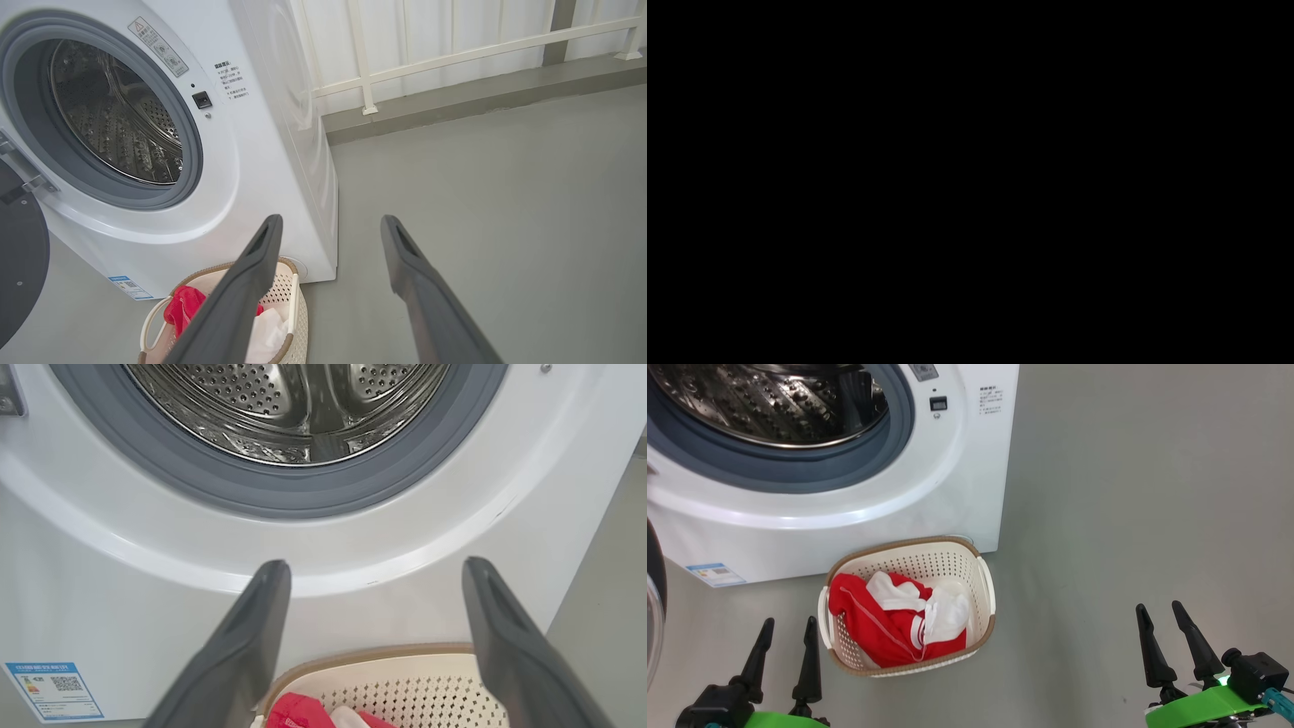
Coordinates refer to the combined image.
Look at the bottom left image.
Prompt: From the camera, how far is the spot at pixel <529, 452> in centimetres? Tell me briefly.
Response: It's 37.0 centimeters away.

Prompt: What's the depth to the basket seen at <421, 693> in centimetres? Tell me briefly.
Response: 53.2 centimeters, roughly.

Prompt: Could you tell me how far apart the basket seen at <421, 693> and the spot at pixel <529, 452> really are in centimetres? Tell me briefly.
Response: That's roughly 31.9 centimeters.

